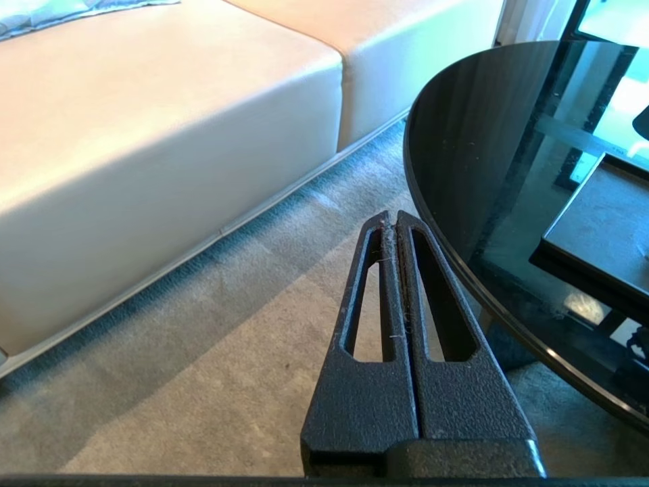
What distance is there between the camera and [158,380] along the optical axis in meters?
0.850

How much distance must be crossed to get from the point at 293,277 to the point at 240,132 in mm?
367

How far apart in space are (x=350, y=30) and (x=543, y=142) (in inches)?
21.13

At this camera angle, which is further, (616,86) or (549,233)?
(616,86)

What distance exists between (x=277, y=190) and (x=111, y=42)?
1.363 ft

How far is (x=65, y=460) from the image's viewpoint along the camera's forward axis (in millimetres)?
756

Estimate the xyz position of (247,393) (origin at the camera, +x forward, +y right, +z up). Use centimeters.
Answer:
(83.4, -14.2, -28.1)

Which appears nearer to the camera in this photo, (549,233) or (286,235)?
(549,233)

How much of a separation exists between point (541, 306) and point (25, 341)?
74.5 centimetres

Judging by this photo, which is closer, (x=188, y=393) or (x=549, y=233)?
(x=549, y=233)

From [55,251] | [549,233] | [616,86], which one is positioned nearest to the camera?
[549,233]

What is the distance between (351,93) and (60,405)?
2.783 ft

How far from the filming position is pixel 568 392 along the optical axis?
834 mm

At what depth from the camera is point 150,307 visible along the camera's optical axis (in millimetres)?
962

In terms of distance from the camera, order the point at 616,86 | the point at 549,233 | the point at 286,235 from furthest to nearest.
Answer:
1. the point at 286,235
2. the point at 616,86
3. the point at 549,233

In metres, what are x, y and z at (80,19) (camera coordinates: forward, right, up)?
(0.916, -0.477, 0.440)

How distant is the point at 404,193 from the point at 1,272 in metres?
0.919

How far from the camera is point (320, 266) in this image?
1.065 m

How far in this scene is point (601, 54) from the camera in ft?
2.958

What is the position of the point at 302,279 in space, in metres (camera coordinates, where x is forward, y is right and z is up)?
(1.038, -0.049, -0.085)

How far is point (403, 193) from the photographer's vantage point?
4.071ft

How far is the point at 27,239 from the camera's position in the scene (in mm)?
616

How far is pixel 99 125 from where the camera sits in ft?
2.236
